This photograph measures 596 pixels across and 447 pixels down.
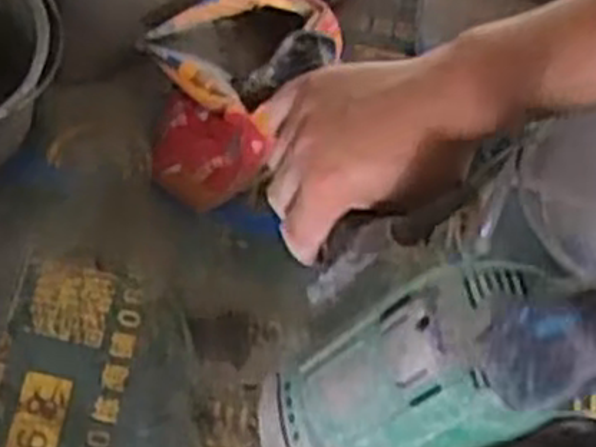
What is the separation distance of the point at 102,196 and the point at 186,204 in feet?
0.450

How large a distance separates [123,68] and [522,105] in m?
1.106

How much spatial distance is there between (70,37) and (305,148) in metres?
1.015

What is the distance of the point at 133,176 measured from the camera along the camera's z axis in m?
1.593

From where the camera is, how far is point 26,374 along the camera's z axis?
1.419 m

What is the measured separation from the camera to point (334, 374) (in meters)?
0.532

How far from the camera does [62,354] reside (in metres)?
1.439

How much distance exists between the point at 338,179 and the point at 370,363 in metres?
0.101

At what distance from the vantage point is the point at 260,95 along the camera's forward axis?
4.806 feet

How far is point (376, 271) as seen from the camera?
1.787 feet

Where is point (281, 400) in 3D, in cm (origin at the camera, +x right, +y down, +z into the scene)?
(-1.1, 9.6, 57.6)

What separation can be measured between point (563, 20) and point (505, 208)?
102.4cm

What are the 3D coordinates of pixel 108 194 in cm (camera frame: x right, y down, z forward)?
(-29.5, -4.5, 157.7)

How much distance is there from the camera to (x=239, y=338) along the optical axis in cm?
148.7

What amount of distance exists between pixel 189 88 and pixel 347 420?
101.5 centimetres

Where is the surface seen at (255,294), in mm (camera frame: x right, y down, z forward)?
(-65, 103, 1528)

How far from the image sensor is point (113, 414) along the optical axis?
1.416 m

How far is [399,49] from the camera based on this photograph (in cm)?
181.4
